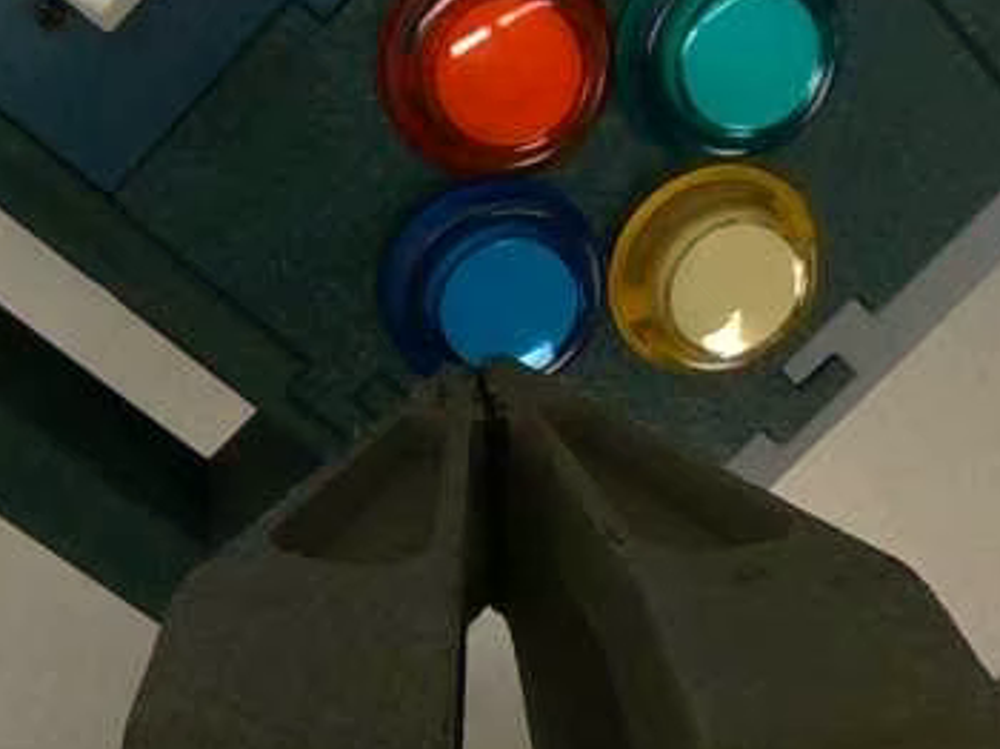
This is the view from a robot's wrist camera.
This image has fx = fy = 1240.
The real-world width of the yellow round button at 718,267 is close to 31 mm.
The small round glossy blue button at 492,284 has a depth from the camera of 172 mm.
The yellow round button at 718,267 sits 178 mm from the camera.
